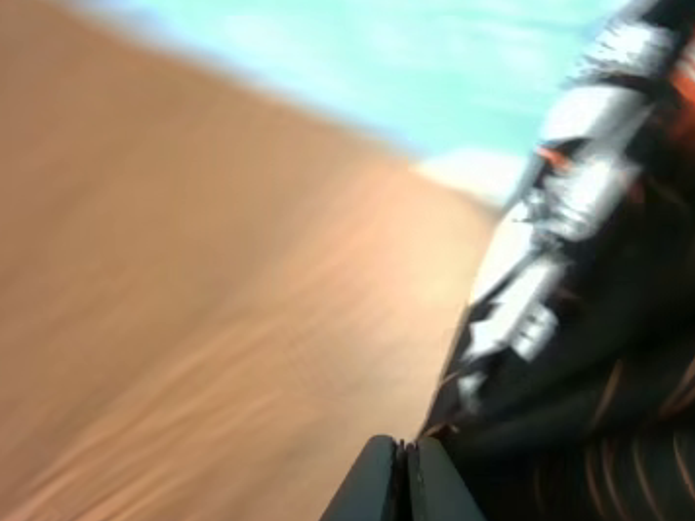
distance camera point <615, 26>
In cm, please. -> Approx. 22.6 cm
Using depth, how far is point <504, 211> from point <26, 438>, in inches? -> Approx. 11.4 in
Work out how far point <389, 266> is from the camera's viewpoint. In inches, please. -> Approx. 11.8 in
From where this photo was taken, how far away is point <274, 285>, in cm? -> Approx. 31.8 cm
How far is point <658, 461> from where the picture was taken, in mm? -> Approx. 258 mm
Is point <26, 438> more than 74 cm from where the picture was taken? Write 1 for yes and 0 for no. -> 0
